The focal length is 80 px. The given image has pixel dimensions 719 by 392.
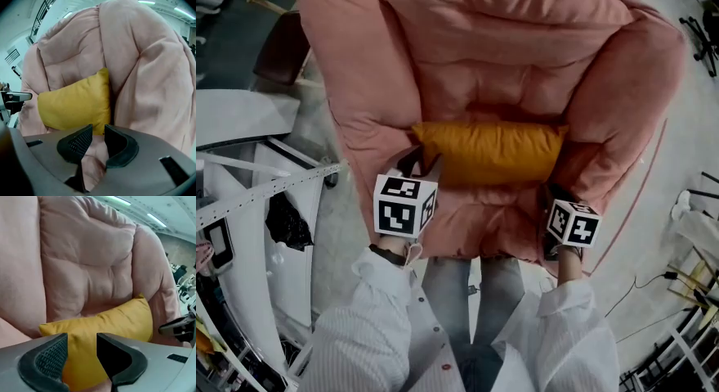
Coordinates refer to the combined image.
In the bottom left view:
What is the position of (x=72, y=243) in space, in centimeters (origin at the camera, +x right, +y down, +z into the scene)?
(-5.7, -12.5, 17.7)

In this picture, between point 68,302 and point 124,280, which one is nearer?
point 68,302

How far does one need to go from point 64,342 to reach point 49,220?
0.238 meters

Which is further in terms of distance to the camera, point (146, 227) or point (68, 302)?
point (146, 227)

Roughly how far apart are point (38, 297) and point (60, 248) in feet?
0.406

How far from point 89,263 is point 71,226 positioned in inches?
4.33

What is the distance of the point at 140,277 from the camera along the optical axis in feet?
1.127

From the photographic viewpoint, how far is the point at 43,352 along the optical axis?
50 millimetres

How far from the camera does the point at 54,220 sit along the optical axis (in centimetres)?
13.2

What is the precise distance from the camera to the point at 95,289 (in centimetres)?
26.3

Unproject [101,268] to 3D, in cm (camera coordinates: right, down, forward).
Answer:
(1.4, -8.3, 27.4)

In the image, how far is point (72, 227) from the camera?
15.9cm

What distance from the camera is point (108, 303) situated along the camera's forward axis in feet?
1.039

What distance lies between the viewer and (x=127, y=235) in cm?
25.8

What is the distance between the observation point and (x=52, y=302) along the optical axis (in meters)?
0.180

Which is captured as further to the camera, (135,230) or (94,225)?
(135,230)

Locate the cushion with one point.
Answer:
(107,329)

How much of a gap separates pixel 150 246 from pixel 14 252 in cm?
44.7
